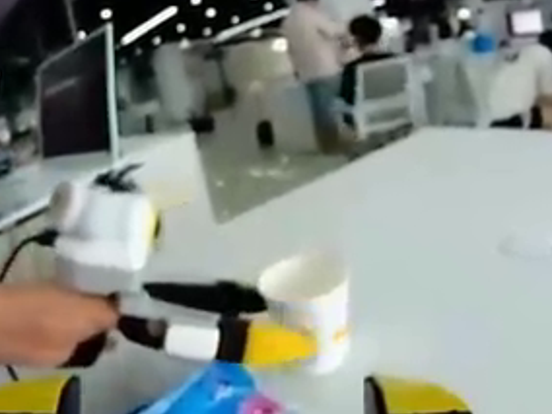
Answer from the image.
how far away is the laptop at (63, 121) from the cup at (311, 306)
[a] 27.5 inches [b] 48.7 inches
[a] 27.5 inches

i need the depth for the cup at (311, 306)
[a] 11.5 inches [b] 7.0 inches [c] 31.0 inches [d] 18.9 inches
[a] 11.5 inches

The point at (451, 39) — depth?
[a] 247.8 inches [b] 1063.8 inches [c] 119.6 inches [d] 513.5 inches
[c] 119.6 inches

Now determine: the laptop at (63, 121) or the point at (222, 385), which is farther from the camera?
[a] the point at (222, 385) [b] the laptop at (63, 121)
[b] the laptop at (63, 121)

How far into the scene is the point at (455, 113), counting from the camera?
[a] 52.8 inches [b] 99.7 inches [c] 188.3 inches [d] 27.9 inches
[b] 99.7 inches

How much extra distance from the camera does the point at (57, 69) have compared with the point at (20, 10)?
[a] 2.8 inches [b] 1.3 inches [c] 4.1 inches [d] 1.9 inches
[c] 4.1 inches

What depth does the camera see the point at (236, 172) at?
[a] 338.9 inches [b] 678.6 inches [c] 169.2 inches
[c] 169.2 inches

